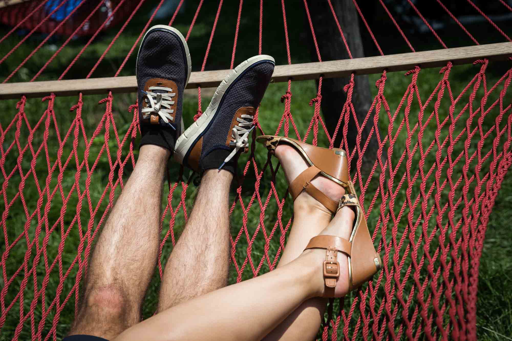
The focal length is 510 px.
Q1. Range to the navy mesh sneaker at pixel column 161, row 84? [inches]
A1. Around 43.6 in.

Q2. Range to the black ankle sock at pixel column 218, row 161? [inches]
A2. Around 41.4 in.

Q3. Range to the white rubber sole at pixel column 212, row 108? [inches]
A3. Around 42.8 in.

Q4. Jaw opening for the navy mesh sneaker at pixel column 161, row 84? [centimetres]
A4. Around 10.1 cm.

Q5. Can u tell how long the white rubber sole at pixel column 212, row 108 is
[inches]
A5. Around 11.1 in.

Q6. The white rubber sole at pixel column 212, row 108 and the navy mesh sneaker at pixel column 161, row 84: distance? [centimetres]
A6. Around 12.4 cm.

